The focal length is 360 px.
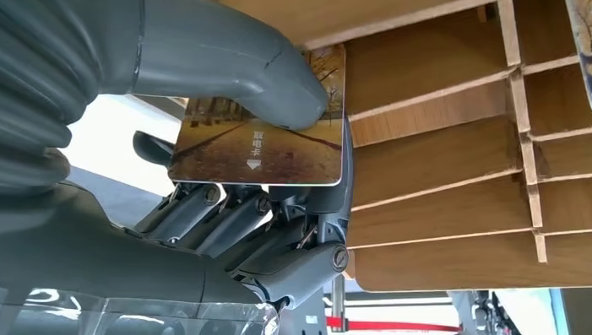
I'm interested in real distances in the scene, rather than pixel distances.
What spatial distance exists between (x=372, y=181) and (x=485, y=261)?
0.237ft

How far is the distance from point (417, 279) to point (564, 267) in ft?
0.226

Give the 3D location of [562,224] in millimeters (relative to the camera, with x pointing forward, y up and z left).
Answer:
(145, -24, -112)

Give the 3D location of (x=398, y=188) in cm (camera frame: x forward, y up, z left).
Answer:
(16.7, -1.0, -4.8)

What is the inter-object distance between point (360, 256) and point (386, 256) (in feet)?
0.052

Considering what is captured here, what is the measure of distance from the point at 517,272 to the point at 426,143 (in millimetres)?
78

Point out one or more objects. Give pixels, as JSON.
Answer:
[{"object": "room key card", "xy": [256, 143]}]

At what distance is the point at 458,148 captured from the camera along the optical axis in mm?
156

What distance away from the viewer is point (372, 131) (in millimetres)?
174

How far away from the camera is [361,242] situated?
195 millimetres

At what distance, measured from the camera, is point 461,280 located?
181mm

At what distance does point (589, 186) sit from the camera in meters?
0.145

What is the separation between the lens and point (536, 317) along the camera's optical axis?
67.0 centimetres

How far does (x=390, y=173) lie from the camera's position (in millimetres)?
172

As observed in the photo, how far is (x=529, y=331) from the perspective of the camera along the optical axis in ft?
2.207
